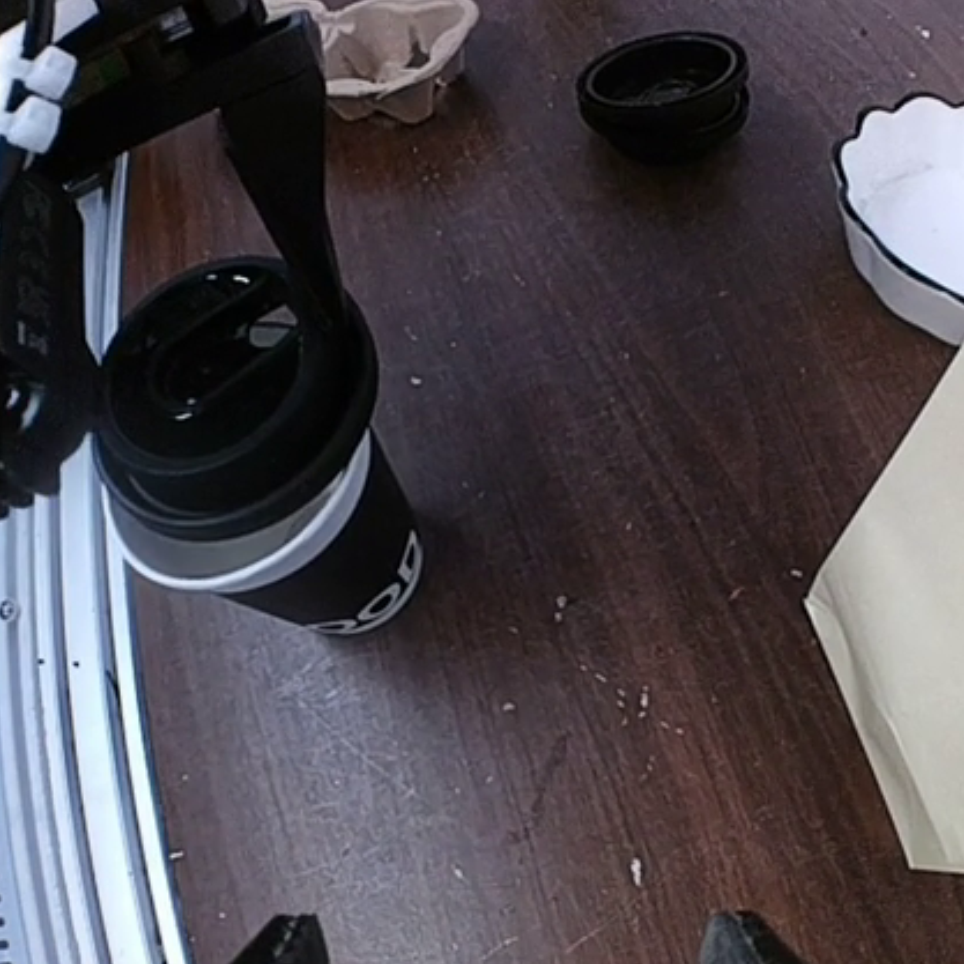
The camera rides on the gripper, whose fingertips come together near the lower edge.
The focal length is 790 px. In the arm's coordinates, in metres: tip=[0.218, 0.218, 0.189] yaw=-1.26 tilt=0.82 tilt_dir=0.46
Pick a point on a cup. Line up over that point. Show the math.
Cup: pixel (253, 493)
Spot straight below the gripper: (593, 889)
Gap right in the picture: about -0.074 m
Gap up in the picture: about 0.100 m
Picture right, in the arm's axes = (cos(yaw), sin(yaw)) = (cos(-1.26), sin(-1.26)) = (0.306, -0.952)
Picture up, in the arm's axes = (-sin(yaw), cos(yaw)) = (0.952, 0.306)
Move = gap right * picture right + gap up * picture up = -0.074 * (0.306, -0.952) + 0.100 * (0.952, 0.306) = (0.073, 0.101) m
Goal = tip + move = (0.218, 0.218) + (0.073, 0.101) = (0.291, 0.319) m
Length of the move = sqrt(0.073^2 + 0.101^2) = 0.125 m
Lined up before moving (within 0.02 m)? 0.125 >= 0.02, so no
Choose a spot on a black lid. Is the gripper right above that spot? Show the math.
Black lid: pixel (234, 408)
Spot straight below the gripper: (593, 889)
Gap right in the picture: about -0.078 m
Gap up in the picture: about 0.122 m
Picture right, in the arm's axes = (cos(yaw), sin(yaw)) = (cos(-1.26), sin(-1.26)) = (0.306, -0.952)
Picture up, in the arm's axes = (-sin(yaw), cos(yaw)) = (0.952, 0.306)
Move = gap right * picture right + gap up * picture up = -0.078 * (0.306, -0.952) + 0.122 * (0.952, 0.306) = (0.092, 0.112) m
Goal = tip + move = (0.218, 0.218) + (0.092, 0.112) = (0.310, 0.330) m
Length of the move = sqrt(0.092^2 + 0.112^2) = 0.145 m
Lined up (within 0.02 m)? 0.145 >= 0.02, so no
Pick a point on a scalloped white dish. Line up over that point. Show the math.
Scalloped white dish: pixel (942, 186)
Spot straight below the gripper: (593, 889)
Gap right in the picture: about 0.198 m
Gap up in the picture: about 0.300 m
Picture right, in the arm's axes = (cos(yaw), sin(yaw)) = (cos(-1.26), sin(-1.26)) = (0.306, -0.952)
Picture up, in the arm's axes = (-sin(yaw), cos(yaw)) = (0.952, 0.306)
Move = gap right * picture right + gap up * picture up = 0.198 * (0.306, -0.952) + 0.300 * (0.952, 0.306) = (0.346, -0.097) m
Goal = tip + move = (0.218, 0.218) + (0.346, -0.097) = (0.564, 0.121) m
Length of the move = sqrt(0.346^2 + (-0.097)^2) = 0.359 m
Lined up before moving (within 0.02 m)? 0.359 >= 0.02, so no
